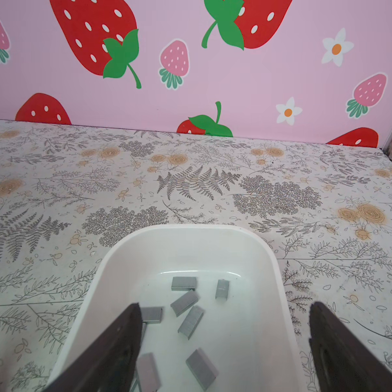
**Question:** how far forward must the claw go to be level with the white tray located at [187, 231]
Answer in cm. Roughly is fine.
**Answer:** Approx. 13 centimetres.

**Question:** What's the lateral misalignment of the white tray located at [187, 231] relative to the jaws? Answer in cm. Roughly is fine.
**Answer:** Left: 4 centimetres.

